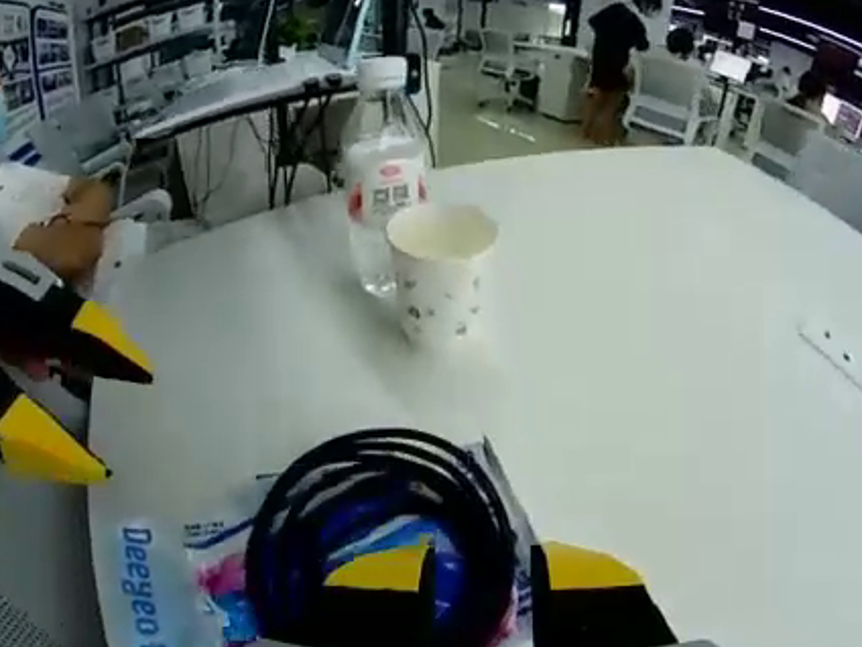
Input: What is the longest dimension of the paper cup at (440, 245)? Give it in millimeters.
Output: 92mm
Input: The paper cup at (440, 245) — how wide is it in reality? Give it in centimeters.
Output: 5.0cm
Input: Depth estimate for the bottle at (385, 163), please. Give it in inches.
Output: 9.9in
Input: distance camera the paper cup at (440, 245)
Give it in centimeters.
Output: 25.0cm
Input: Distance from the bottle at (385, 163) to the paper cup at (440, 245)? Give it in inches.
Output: 2.6in
